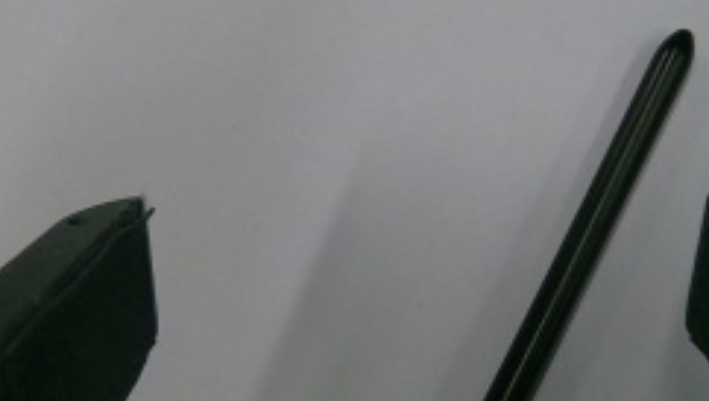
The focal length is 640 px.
Does the camera see the slim black pen located at <581, 279> from a shorter distance than the pale worktop located at <317, 16>? -> yes
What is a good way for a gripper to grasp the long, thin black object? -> Across its narrow width
What's the range from the camera to pixel <10, 361> (cm)? -> 6.1 cm from the camera.
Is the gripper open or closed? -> Open
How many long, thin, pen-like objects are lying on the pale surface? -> One
What's nearer the camera in this picture, pixel <443, 156> or pixel <33, 21>? -> Pixel <443, 156>, I think.
